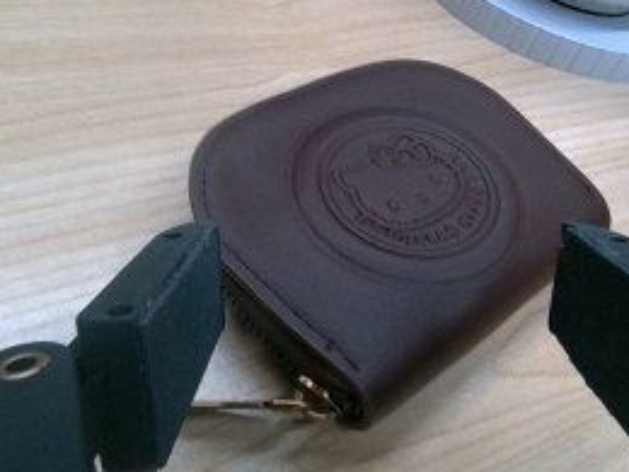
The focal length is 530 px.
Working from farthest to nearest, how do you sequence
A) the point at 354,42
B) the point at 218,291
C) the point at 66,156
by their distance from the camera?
1. the point at 354,42
2. the point at 66,156
3. the point at 218,291

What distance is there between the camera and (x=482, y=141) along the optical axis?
0.154 m

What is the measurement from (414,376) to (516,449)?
39mm

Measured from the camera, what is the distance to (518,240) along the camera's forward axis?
0.136 meters

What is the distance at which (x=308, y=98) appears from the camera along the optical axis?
0.506ft

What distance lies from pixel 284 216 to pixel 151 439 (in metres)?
0.067

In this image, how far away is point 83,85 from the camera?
0.591 feet

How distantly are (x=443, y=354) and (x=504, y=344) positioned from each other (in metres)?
0.036

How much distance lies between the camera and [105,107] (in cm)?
17.6

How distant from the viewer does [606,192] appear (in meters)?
0.192

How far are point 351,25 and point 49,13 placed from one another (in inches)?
4.76

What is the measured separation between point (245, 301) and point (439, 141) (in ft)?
0.242

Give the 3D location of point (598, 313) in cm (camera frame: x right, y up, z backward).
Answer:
(4.7, -1.3, -8.4)

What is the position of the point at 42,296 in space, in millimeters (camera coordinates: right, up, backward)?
(-67, -15, -133)

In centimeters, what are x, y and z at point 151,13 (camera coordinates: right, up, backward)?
(-6.5, 8.9, -21.1)

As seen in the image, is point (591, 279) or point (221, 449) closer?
point (591, 279)

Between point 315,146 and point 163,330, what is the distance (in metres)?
0.082

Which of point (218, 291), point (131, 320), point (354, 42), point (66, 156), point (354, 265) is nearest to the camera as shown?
point (131, 320)

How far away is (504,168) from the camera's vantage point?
0.490 ft

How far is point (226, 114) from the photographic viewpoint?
7.22 inches

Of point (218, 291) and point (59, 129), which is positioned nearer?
point (218, 291)

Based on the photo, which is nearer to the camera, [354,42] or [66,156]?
[66,156]

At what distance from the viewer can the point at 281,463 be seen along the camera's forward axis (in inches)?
4.72
